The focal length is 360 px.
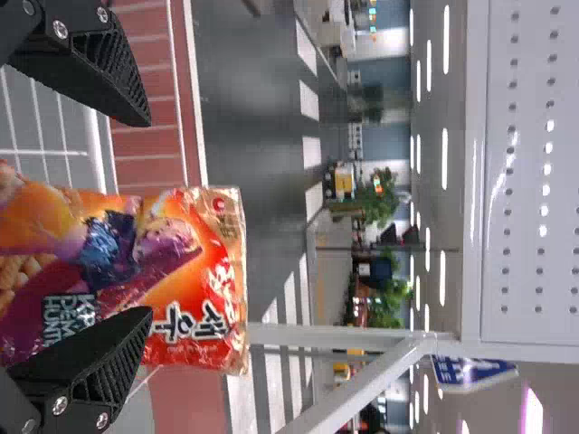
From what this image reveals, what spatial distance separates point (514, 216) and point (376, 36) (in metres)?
8.93

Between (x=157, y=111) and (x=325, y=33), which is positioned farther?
(x=325, y=33)

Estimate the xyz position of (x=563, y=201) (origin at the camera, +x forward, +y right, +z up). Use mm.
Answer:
(266, 203, 10)

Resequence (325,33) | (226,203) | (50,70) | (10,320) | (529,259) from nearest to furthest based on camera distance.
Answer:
1. (50,70)
2. (10,320)
3. (529,259)
4. (226,203)
5. (325,33)

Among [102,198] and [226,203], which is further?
[226,203]

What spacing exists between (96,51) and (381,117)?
926.7 cm

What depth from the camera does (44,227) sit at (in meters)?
0.24

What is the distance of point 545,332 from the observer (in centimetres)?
28.2

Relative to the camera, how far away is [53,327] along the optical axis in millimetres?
225

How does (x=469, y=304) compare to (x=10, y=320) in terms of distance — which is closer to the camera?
(x=10, y=320)

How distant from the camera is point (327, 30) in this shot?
6.34m

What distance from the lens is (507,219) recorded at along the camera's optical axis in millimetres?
276

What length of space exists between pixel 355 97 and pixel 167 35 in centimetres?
908.6

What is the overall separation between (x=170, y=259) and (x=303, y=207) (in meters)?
5.44

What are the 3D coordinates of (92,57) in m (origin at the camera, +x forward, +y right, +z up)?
(0.109, -0.062, 0.049)

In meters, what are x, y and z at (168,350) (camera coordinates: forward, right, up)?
(0.262, -0.092, -0.101)

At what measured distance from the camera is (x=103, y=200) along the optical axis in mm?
275

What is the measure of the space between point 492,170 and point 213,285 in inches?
9.09

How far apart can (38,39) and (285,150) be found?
189.64 inches

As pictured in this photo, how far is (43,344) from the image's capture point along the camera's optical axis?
0.23m

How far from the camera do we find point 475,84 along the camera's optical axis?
266 millimetres

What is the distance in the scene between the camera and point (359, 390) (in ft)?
0.76

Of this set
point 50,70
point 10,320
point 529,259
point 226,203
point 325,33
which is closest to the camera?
point 50,70
